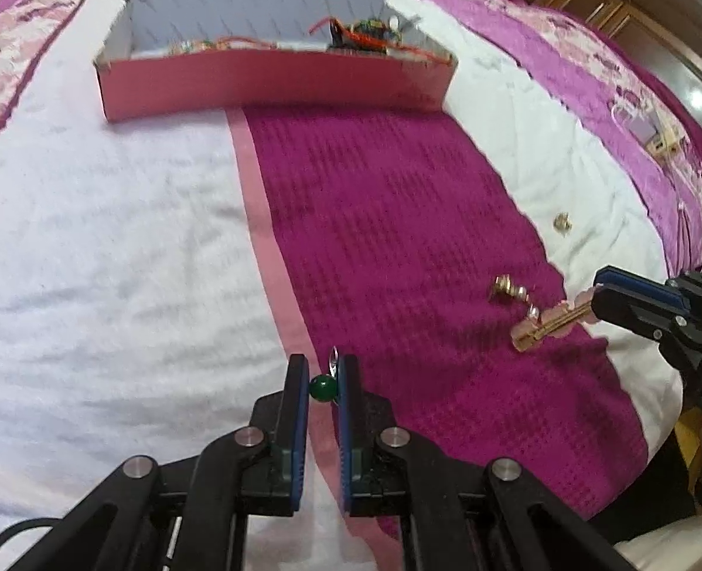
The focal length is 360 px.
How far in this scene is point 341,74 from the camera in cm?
21.8

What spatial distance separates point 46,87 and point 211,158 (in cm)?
20.7

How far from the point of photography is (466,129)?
0.889 ft

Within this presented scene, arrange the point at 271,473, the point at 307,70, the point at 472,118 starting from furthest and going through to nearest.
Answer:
the point at 472,118 → the point at 307,70 → the point at 271,473

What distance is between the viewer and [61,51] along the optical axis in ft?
0.724

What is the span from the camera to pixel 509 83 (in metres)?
0.380

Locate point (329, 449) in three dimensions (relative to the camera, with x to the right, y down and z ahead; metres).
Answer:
(-0.008, 0.069, 0.140)

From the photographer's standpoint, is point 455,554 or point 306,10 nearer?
point 455,554

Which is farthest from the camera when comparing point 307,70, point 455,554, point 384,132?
point 384,132

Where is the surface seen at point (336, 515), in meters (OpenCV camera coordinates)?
(-0.004, 0.094, 0.125)

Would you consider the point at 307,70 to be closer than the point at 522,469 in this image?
No

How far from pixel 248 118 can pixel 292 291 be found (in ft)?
0.416

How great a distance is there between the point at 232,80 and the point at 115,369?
0.597 feet

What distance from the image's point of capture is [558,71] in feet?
1.762

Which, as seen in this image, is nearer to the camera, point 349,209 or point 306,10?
point 349,209

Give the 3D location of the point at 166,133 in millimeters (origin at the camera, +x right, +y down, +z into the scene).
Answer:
(-112, -94, 186)

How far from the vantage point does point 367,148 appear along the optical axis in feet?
0.718

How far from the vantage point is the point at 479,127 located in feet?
0.918

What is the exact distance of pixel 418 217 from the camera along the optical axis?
0.202 metres

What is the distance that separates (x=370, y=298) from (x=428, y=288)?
0.033m

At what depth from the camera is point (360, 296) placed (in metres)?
0.169

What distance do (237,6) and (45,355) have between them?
1.127 ft

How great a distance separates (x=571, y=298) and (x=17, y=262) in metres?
0.328
